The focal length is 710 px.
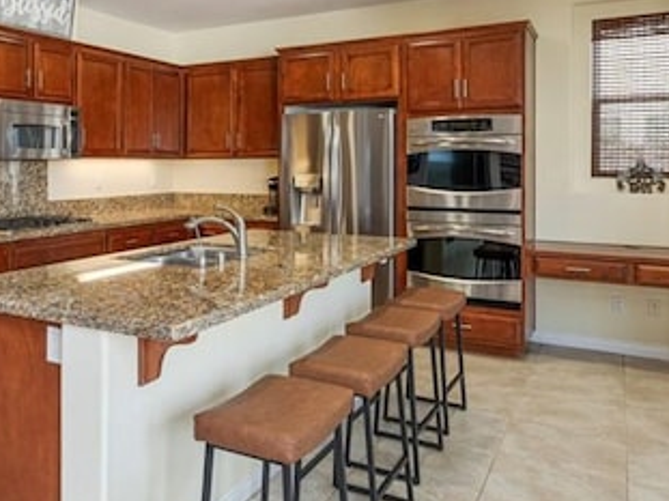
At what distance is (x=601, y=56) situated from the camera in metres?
5.62

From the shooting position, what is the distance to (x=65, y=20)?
503cm

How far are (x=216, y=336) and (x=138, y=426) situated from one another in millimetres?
536

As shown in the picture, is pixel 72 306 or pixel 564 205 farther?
pixel 564 205

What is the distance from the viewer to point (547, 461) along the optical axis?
139 inches

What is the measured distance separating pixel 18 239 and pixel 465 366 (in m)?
3.14

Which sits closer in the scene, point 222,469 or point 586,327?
point 222,469

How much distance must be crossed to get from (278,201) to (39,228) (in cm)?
220

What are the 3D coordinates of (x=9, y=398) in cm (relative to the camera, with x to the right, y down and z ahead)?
(-107, 49, 217)

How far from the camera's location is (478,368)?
5089 millimetres

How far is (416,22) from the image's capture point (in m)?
5.94

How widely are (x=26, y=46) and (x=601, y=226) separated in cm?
432

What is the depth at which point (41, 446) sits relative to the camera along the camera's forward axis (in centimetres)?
212

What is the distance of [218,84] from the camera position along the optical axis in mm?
6369

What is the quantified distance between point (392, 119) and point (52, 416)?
13.0ft

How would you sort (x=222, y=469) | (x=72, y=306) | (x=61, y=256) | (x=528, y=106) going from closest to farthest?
(x=72, y=306), (x=222, y=469), (x=61, y=256), (x=528, y=106)

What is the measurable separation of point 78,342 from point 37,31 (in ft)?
11.9

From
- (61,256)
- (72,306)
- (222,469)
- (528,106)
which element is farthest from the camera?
(528,106)

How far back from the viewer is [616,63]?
5593 mm

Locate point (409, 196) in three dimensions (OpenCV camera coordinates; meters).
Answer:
(0.52, -0.40, 5.50)

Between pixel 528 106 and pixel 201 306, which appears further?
pixel 528 106

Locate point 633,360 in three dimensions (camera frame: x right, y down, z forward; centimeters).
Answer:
(207, 79, 554)

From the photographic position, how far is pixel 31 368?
83.6 inches
